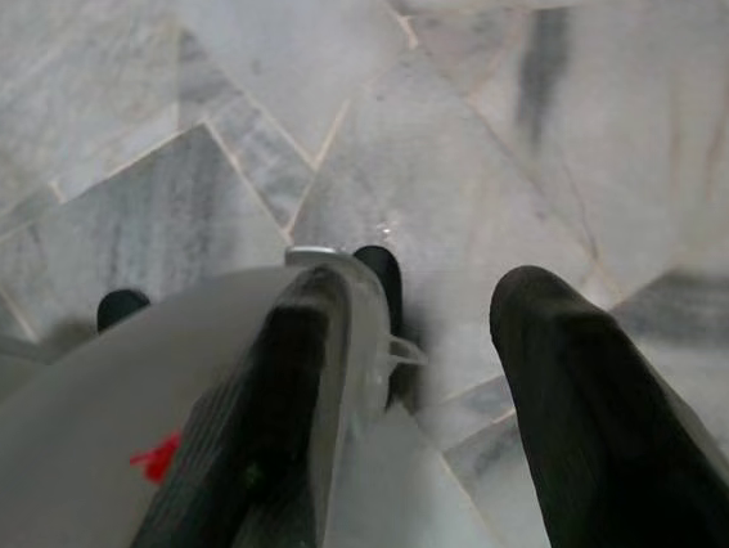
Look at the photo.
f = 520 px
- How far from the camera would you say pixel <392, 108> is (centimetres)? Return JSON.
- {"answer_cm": 61.4}
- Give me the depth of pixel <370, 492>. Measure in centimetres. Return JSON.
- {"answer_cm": 62.2}
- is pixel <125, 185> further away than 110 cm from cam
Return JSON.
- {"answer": false}
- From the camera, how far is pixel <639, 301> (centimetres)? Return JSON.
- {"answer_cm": 60.3}
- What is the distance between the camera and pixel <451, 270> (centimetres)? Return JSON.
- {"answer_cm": 61.2}
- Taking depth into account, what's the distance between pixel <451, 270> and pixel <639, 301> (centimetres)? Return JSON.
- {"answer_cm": 22.4}
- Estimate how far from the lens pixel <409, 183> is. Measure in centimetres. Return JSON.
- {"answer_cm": 61.4}
